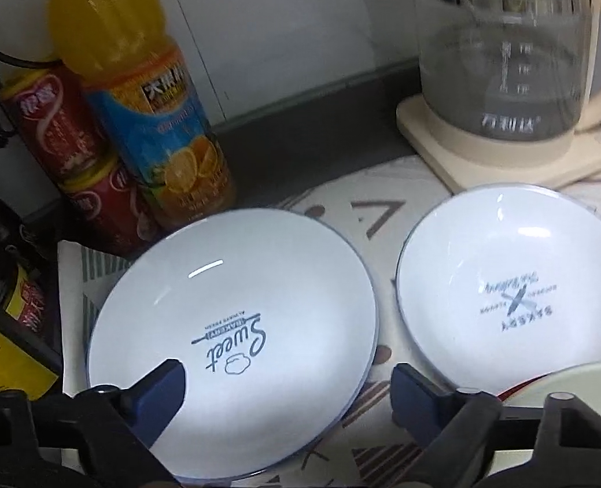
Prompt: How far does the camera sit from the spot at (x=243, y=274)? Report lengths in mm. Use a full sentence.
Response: The distance between the lens and the spot at (x=243, y=274) is 316 millimetres.

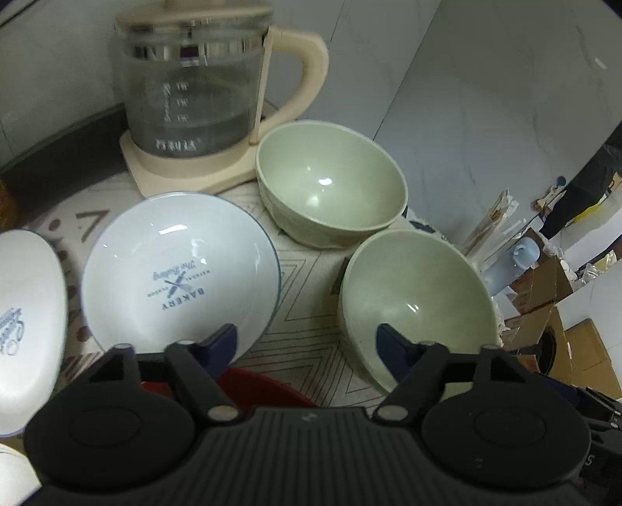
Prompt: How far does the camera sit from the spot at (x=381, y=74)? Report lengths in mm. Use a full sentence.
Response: The distance between the lens and the spot at (x=381, y=74) is 653 millimetres.

